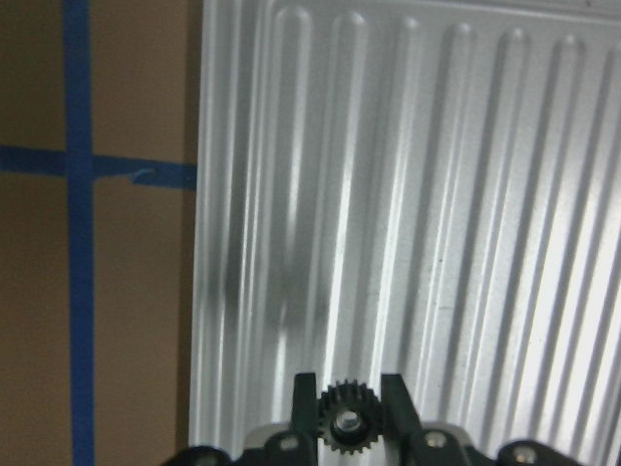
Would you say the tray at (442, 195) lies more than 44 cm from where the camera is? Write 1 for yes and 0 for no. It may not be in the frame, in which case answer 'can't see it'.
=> 0
